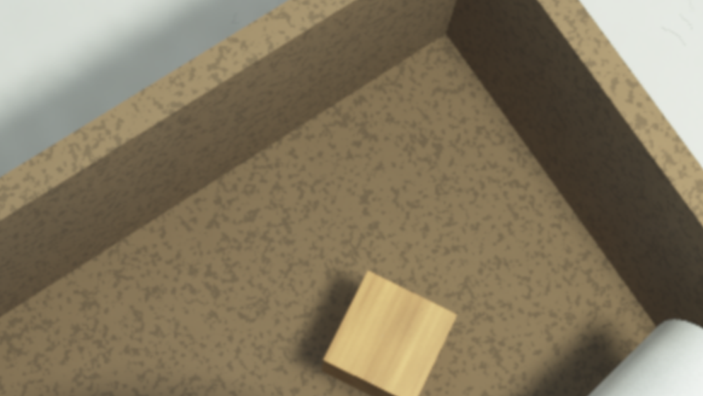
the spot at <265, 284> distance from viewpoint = 601 millimeters
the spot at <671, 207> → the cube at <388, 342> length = 121 millimeters
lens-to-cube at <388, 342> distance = 560 millimeters
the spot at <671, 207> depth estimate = 510 millimeters
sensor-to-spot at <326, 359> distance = 557 millimeters
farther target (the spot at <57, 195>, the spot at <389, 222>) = the spot at <389, 222>
